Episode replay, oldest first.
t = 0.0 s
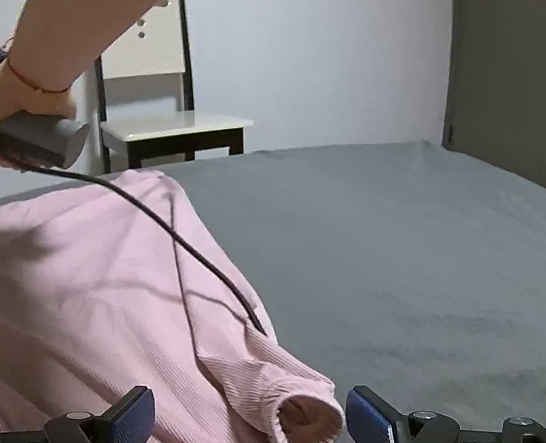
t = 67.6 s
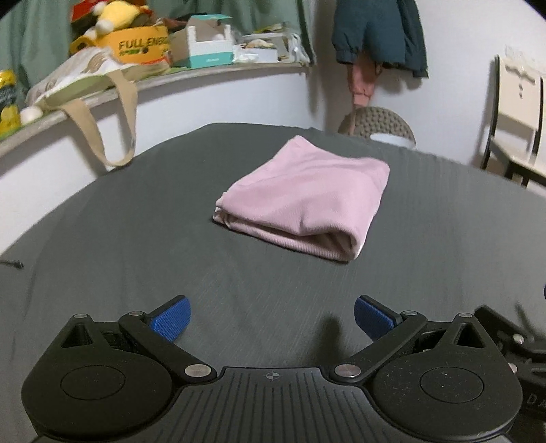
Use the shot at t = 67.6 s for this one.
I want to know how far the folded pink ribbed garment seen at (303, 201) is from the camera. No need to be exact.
Around 0.2 m.
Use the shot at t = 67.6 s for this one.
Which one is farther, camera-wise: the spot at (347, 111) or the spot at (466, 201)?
The spot at (347, 111).
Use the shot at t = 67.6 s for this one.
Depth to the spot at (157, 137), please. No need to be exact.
Estimated at 0.5 m.
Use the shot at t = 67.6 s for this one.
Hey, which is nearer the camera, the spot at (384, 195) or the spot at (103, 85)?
The spot at (384, 195) is closer.
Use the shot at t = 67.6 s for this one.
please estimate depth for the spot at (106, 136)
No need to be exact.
Depth: 0.4 m.
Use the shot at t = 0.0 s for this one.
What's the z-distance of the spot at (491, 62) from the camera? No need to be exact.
Somewhere near 2.3 m.
